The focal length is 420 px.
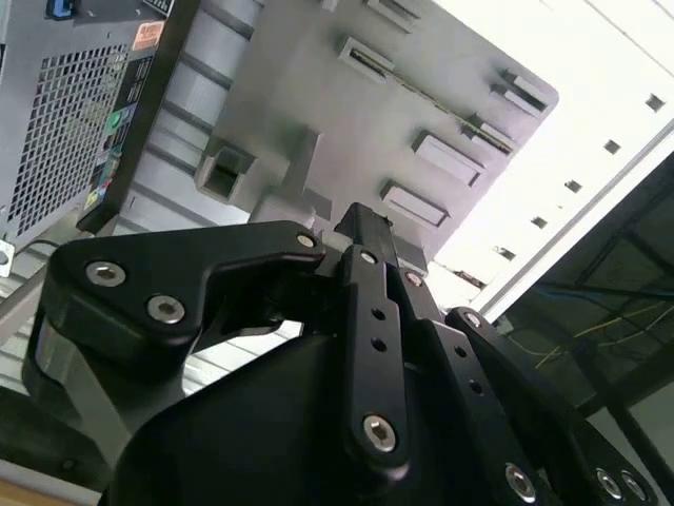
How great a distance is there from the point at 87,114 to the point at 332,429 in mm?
250

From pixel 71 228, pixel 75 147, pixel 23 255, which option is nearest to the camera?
pixel 75 147

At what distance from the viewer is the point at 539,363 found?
1.508m

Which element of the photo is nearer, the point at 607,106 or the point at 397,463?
the point at 397,463

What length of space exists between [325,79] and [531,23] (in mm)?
148

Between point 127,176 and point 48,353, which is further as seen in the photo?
point 127,176

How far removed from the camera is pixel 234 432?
0.063 meters

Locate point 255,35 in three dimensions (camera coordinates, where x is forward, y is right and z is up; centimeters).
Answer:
(29.2, -5.6, 15.1)

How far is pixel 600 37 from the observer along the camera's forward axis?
0.292 meters

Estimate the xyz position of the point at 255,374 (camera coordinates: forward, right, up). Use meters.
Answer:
(0.075, -0.014, -0.022)

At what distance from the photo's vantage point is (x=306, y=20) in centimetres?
28.5

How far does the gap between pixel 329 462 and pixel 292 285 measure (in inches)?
2.15

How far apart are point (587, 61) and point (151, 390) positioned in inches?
13.87

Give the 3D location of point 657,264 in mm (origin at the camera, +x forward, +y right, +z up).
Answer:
(1270, 993, -44)

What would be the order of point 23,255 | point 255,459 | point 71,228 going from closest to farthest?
point 255,459, point 71,228, point 23,255

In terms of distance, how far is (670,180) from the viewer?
1.135 m

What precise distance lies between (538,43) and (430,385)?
0.971 ft

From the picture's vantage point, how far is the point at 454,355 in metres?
0.093

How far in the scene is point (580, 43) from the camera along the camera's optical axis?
0.294 metres

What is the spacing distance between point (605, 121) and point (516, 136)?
72mm

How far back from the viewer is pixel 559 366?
1.518 m

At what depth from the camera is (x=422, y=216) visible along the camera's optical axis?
1.143 ft
